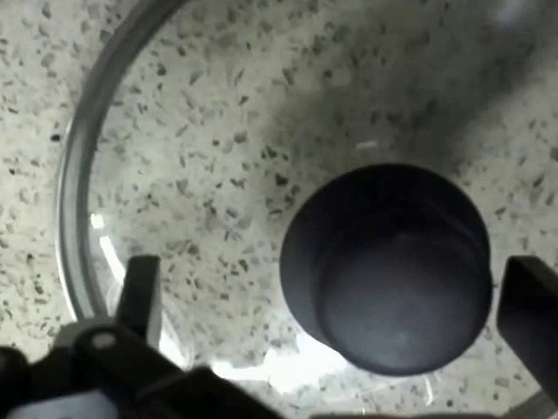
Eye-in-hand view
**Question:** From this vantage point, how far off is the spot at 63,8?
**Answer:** 18.3 centimetres

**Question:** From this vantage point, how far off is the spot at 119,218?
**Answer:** 20.1 centimetres

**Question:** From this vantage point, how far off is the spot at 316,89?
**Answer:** 19.4 centimetres

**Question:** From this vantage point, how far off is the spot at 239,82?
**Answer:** 19.2 centimetres

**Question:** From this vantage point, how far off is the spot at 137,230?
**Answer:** 20.3 centimetres

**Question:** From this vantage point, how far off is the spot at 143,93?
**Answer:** 19.0 centimetres

